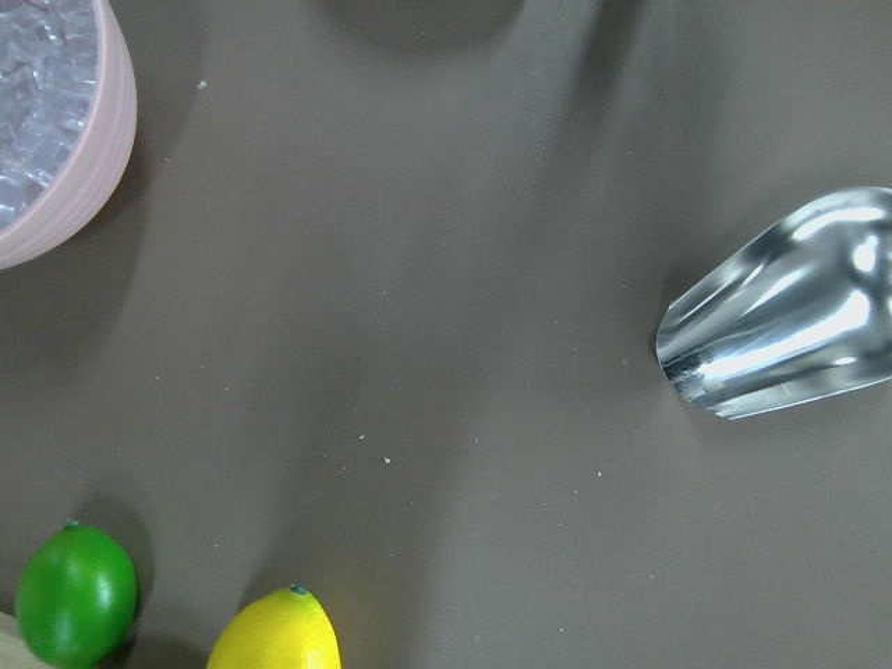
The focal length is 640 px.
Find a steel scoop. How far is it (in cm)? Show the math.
Pixel: (785, 326)
Endpoints: (763, 231), (806, 402)
Size in the image = √((806 − 763)² + (402 − 231)²) = 176 px
Real size ≈ 9.3 cm
Depth = focal length × real size ÷ size in the image = 640 × 9.3 ÷ 176 = 33.8 cm
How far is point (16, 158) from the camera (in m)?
0.309
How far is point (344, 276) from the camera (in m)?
0.371
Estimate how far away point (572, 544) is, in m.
0.355
